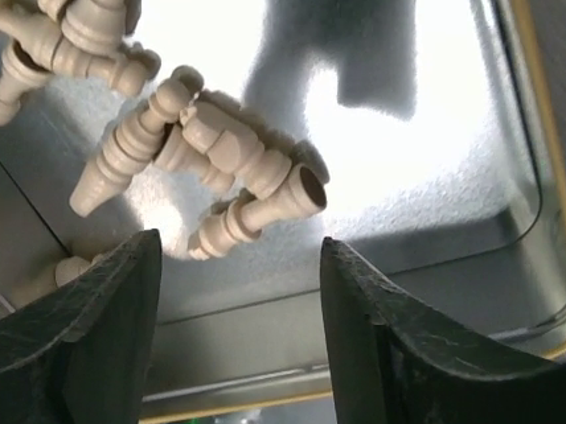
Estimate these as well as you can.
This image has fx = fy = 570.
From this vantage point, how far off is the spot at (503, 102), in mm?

Roughly 181mm from the viewpoint.

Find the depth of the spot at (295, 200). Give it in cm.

About 19cm from the camera.

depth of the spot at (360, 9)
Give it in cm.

Its depth is about 17cm.

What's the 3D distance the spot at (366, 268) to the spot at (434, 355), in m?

approx 0.05m

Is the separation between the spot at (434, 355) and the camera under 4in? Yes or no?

yes

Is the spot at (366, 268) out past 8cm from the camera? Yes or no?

yes

